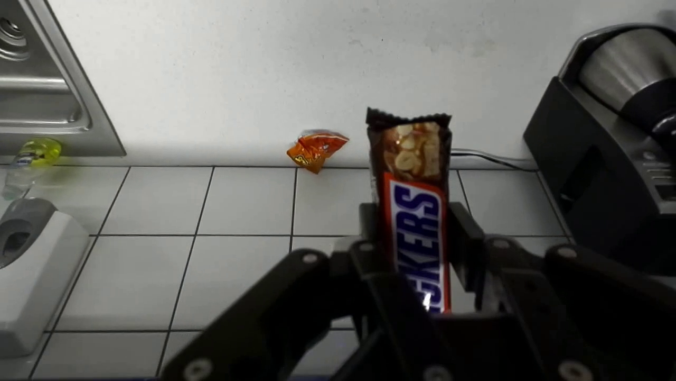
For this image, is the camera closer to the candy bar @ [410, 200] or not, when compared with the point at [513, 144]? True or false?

true

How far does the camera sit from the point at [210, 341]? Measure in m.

0.086 metres

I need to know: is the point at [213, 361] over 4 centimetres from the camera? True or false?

true

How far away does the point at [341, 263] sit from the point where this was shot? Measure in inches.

5.0 inches

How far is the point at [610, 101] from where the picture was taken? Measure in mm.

682 millimetres

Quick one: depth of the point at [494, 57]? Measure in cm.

74.3 centimetres

